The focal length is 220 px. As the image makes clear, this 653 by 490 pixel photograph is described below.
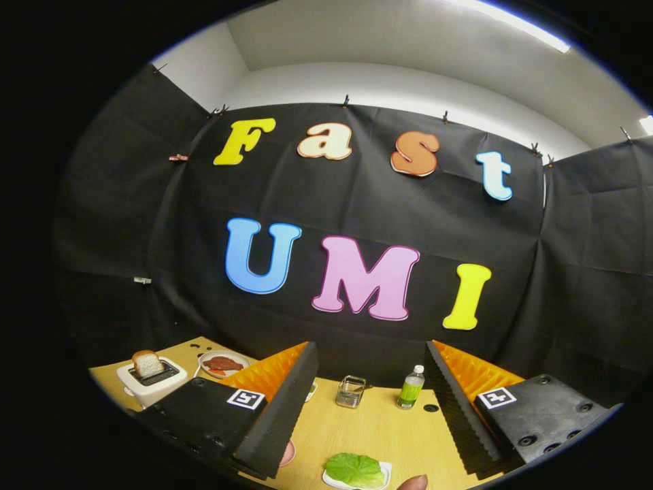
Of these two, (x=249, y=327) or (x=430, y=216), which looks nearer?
(x=430, y=216)

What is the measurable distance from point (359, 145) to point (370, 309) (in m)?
0.730

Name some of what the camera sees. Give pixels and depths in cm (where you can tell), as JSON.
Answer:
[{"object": "white tray", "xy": [383, 469]}, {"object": "white plate", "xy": [224, 364], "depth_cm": 65.6}, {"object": "pink dish", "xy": [288, 452]}, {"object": "white cap", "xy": [418, 369], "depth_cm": 51.1}, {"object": "small glass jar", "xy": [350, 391]}, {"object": "wooden table", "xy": [370, 429]}]

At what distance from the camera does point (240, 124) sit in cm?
94.9

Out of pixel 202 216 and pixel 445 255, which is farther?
pixel 202 216

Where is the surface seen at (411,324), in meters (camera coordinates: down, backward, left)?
(0.336, -0.720, -0.297)

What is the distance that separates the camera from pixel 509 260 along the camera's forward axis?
0.682 m

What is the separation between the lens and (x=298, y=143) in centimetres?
87.5

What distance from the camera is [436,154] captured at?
77.3 cm

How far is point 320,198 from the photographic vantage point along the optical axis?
826mm

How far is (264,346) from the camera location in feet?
2.640

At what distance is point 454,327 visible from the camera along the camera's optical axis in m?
0.695

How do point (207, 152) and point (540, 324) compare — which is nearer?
point (540, 324)

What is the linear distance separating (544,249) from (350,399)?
41.18 inches

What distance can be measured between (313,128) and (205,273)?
861 mm

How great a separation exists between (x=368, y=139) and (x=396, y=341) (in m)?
0.927

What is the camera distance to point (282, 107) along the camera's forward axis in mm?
928

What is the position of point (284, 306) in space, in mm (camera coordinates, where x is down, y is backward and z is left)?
(259, -803, 165)
